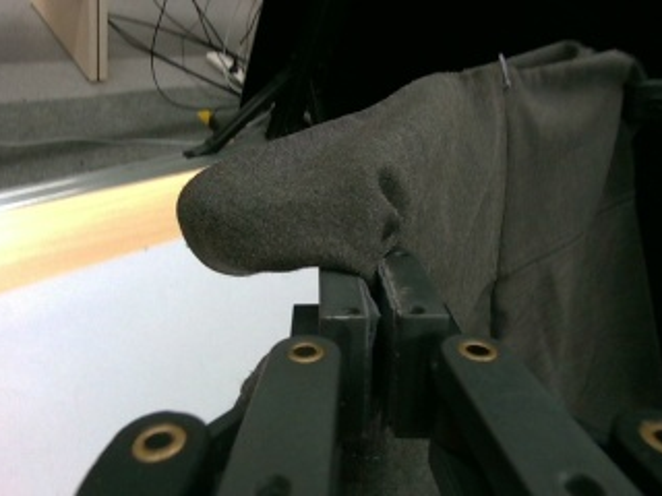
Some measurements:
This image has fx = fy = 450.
does the spot at pixel x=398, y=335 sit further than 4 centimetres away from the lens
Answer yes or no.

yes

does the spot at pixel x=50, y=300 sit further than 21 centimetres away from the lens
Answer yes or no.

yes

does the spot at pixel x=104, y=269 sit further than 20 centimetres away from the lens
Answer yes or no.

yes

does the spot at pixel x=77, y=399 sit further than 70 centimetres away from the lens
Answer yes or no.

no

does the spot at pixel x=108, y=63 sit further than 110 centimetres away from the lens
Answer yes or no.

yes

